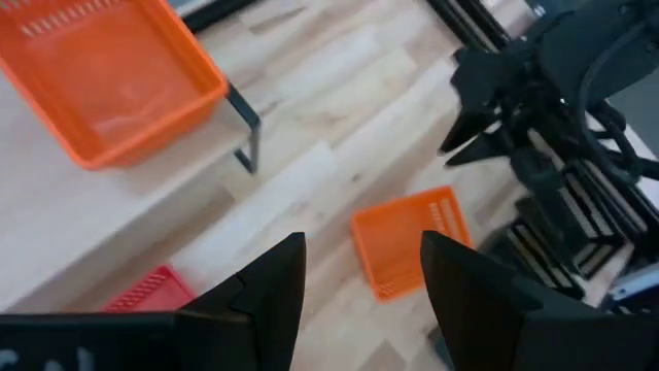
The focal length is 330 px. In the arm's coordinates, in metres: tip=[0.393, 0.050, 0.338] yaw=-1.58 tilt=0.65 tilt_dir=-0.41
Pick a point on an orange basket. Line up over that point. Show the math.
Orange basket: at (119, 81)
Spot straight below the gripper: (266, 266)
Gap right in the picture ≈ -0.142 m
Gap up in the picture ≈ 0.145 m
Picture right, in the arm's axes = (cos(yaw), sin(yaw)) = (cos(-1.58), sin(-1.58)) = (-0.009, -1.000)
Picture up, in the arm's axes = (-sin(yaw), cos(yaw)) = (1.000, -0.009)
Move = gap right × picture right + gap up × picture up = -0.142 × (-0.009, -1.000) + 0.145 × (1.000, -0.009) = (0.146, 0.141) m
Target = tip + move = (0.393, 0.050) + (0.146, 0.141) = (0.539, 0.191) m
Distance to move = √(0.146² + 0.141²) = 0.203 m
Lined up to begin with (within 0.02 m)? 0.203 ≥ 0.02, so no
